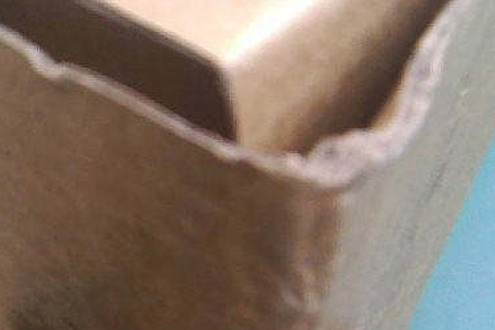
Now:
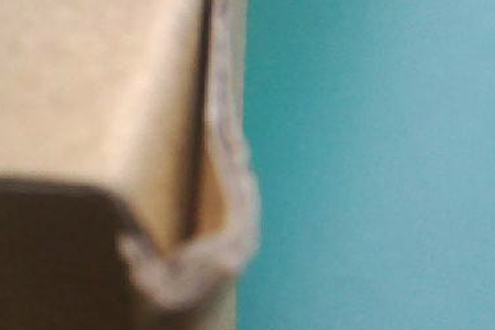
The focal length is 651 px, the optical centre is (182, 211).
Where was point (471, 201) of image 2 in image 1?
out of view
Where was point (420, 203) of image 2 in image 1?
out of view
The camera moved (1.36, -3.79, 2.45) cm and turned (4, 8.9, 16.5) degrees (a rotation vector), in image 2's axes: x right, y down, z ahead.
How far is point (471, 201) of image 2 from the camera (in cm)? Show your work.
Same point in image 1: out of view, so can't triangulate
Depth by eye ~ 26.2 cm
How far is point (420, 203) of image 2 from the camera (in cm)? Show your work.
Same point in image 1: out of view, so can't triangulate
Depth by eye ~ 26.6 cm
